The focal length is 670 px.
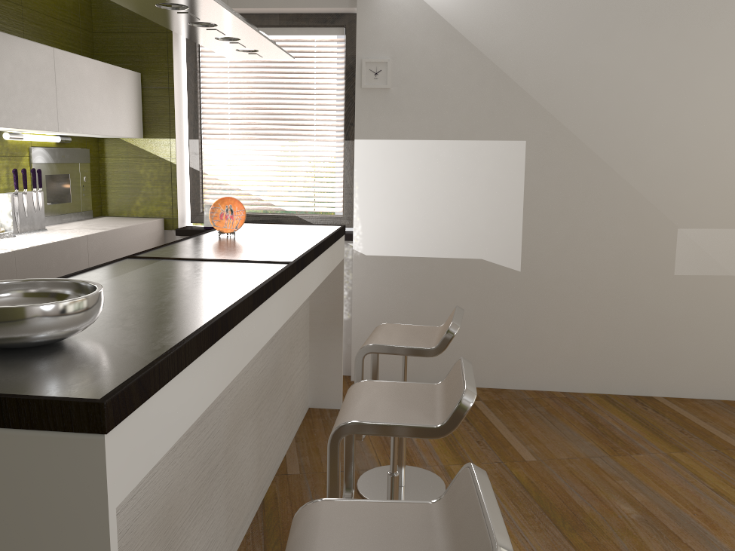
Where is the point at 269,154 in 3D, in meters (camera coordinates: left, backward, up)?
(0.69, -4.73, 0.85)

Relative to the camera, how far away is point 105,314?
1.64m

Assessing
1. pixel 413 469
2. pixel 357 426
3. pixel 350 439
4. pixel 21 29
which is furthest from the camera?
pixel 21 29

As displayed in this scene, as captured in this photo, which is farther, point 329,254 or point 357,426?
point 329,254

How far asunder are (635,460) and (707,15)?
2659 millimetres

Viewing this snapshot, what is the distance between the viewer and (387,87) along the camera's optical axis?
14.0 ft

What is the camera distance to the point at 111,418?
1.07 metres

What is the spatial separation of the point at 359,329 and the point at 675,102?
8.06 ft

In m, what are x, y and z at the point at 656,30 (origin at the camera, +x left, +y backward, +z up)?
(-1.75, -4.07, 1.49)

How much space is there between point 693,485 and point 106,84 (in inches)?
154

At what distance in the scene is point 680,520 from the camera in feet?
9.53

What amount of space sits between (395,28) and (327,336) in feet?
6.49

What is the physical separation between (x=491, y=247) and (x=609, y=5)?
163 cm

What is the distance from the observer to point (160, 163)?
4616 mm

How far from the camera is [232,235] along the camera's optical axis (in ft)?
11.0

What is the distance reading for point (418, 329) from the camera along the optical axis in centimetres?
312

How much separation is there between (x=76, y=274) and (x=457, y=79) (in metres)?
2.84

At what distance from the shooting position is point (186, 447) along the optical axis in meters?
2.01

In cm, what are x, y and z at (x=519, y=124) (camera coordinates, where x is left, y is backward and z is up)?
(-96, -424, 95)

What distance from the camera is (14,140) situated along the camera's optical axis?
3707mm

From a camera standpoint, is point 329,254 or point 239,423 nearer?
point 239,423

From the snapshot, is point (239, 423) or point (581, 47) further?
point (581, 47)

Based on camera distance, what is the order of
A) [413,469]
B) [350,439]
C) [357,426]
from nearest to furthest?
[357,426] < [350,439] < [413,469]
